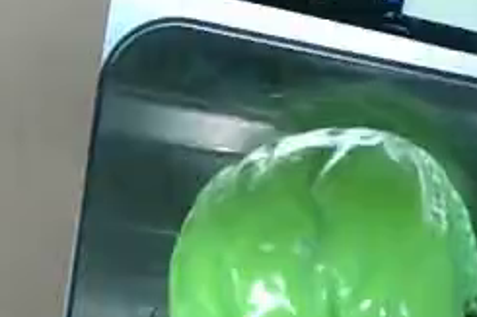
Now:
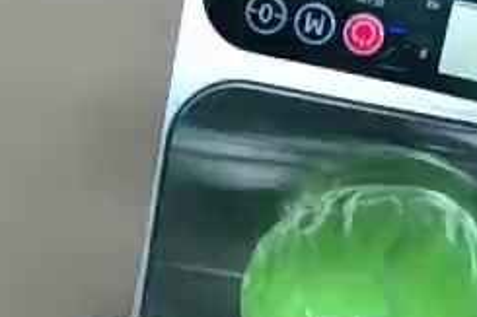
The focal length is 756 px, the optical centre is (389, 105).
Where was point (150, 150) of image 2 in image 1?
[86, 97]
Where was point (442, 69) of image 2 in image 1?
[407, 10]
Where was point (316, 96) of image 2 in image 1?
[266, 38]
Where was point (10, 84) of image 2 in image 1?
out of view
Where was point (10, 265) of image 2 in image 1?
out of view
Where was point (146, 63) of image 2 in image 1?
[84, 1]
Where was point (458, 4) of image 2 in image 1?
out of view
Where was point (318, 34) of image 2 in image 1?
out of view
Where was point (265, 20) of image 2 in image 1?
out of view
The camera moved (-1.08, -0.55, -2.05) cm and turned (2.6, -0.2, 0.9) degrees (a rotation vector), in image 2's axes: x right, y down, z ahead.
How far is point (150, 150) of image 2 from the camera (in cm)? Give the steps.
Same point in image 1: (86, 97)
Lens distortion: small
Without the rotation = (86, 97) rotated by (-2.6, 0.2, -0.9) degrees = (89, 136)
Disparity in x = 89 - 150 = -61 px
Pixels from centre = 89 - 389 = -300 px
Depth = (focal length * move right - pixels from centre * move ahead) / disparity = (756 * (-1.08) - (-300) * (-2.05)) / (-61) = (-816.48 - 615) / (-61) = -1431.48 / (-61) = 23.5 cm
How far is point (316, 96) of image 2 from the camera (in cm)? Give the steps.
Same point in image 1: (266, 38)
Lens distortion: small
Without the rotation = (266, 38) rotated by (-2.6, 0.2, -0.9) degrees = (268, 74)
Disparity in x = 268 - 316 = -48 px
Pixels from centre = 268 - 389 = -121 px
Depth = (focal length * move right - pixels from centre * move ahead) / disparity = (756 * (-1.08) - (-121) * (-2.05)) / (-48) = (-816.48 - 248.05) / (-48) = -1064.53 / (-48) = 22.2 cm
